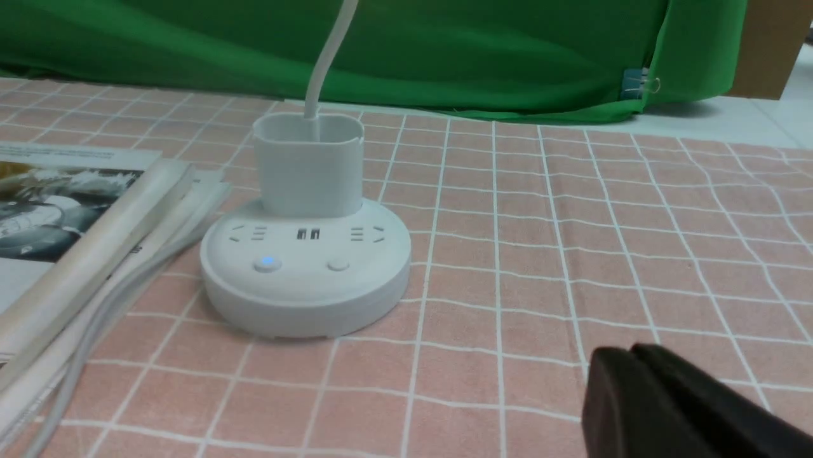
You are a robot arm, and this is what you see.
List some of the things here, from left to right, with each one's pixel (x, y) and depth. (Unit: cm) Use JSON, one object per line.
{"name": "white desk lamp", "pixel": [312, 256], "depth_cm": 35.5}
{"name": "green cloth", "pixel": [536, 61], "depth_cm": 62.6}
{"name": "brown cardboard box", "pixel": [774, 32], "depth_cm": 69.0}

